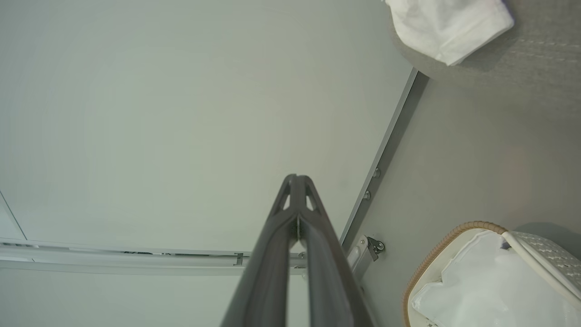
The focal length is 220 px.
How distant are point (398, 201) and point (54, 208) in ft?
3.534

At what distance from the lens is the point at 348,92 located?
612mm

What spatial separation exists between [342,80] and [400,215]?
1.476ft

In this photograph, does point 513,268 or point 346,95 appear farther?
point 346,95

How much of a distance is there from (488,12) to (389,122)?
1.831ft

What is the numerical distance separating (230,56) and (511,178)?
2.112 ft

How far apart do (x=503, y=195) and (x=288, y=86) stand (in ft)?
1.720

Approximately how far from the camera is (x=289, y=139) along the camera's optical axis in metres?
0.661

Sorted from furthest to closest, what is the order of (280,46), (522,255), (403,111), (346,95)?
(403,111) → (346,95) → (280,46) → (522,255)

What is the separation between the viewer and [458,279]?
39.8cm

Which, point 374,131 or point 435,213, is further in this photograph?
point 374,131

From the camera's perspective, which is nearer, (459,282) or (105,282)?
(459,282)

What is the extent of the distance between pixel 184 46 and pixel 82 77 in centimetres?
25.3

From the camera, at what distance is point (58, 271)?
0.627m

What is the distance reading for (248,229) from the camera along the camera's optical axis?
2.678 feet

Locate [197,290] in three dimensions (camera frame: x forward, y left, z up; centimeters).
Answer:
(68.1, 28.7, -39.6)

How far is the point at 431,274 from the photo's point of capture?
41.4 cm

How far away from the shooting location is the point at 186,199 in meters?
0.712

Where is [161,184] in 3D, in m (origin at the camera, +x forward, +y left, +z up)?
(0.670, 0.390, -0.065)

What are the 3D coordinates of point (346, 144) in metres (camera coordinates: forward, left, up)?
(0.694, -0.175, 0.059)

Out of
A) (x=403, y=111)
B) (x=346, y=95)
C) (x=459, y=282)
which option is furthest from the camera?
(x=403, y=111)

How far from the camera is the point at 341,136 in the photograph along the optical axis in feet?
2.227

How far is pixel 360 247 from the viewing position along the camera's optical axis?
76.9 cm
